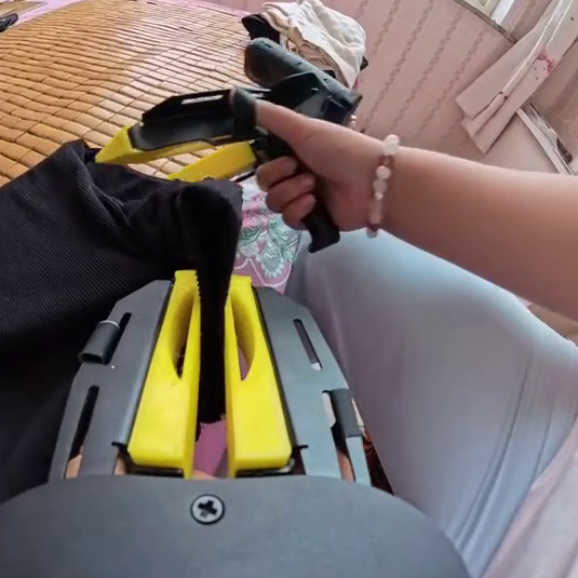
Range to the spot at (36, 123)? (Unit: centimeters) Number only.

31.4

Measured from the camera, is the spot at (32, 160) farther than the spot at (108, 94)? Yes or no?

no

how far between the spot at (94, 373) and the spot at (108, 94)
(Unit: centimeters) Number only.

54.7

